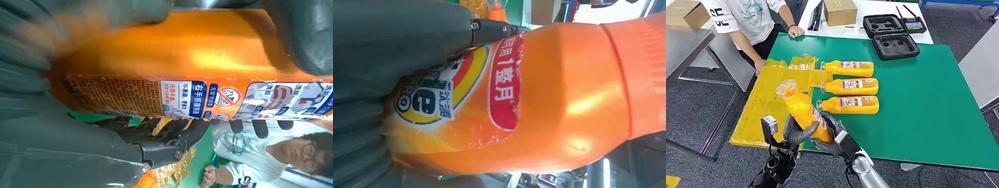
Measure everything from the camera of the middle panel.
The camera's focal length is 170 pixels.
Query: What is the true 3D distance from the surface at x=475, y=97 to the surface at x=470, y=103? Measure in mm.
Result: 4mm
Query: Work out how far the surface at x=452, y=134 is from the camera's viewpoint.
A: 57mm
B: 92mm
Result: B
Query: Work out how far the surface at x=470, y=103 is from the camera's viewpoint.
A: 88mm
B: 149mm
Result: A
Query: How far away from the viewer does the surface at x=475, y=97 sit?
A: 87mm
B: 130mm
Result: A
